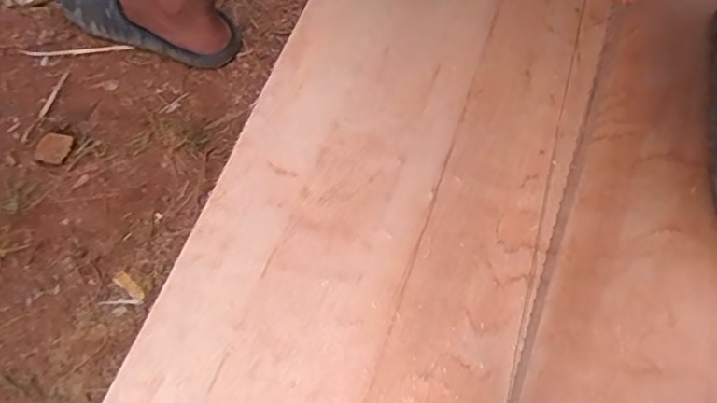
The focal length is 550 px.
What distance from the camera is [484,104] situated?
0.463m

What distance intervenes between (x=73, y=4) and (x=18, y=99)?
152 mm

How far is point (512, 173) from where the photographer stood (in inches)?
16.87

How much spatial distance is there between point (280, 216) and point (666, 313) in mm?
278

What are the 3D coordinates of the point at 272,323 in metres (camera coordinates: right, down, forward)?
(-0.059, 0.083, 0.378)

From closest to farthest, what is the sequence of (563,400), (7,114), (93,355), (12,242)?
1. (563,400)
2. (93,355)
3. (12,242)
4. (7,114)

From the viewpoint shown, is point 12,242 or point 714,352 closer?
point 714,352

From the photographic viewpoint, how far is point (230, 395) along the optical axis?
1.167 ft

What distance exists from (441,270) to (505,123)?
14.3 centimetres

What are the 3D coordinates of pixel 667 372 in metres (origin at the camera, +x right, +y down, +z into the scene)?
(0.198, 0.110, 0.349)

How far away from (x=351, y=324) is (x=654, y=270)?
21.5 centimetres

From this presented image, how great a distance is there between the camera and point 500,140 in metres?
0.444

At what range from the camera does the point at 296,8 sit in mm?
803

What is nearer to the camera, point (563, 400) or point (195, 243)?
point (563, 400)

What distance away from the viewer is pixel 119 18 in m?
0.744

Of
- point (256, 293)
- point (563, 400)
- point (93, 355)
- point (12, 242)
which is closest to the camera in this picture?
point (563, 400)

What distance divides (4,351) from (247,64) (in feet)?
1.466

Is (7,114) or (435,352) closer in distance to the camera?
(435,352)

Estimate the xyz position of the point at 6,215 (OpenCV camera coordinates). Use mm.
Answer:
(-421, 17, 669)

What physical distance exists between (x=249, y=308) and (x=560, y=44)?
1.146ft

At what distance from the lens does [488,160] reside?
1.428ft

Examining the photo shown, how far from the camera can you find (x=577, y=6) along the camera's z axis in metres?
0.507

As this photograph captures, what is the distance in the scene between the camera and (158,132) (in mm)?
717
